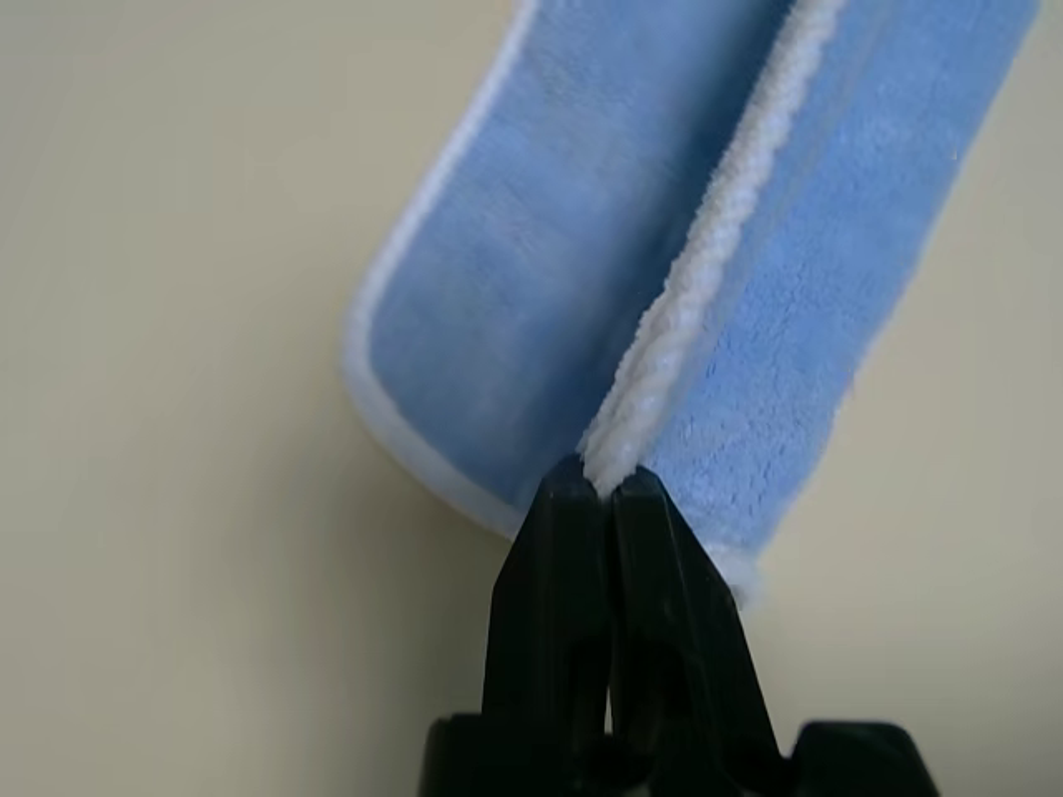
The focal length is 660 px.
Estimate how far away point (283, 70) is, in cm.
20.9
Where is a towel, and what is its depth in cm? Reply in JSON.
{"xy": [507, 298], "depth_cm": 18.4}
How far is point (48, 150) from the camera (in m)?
0.214
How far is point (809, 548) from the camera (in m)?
0.185
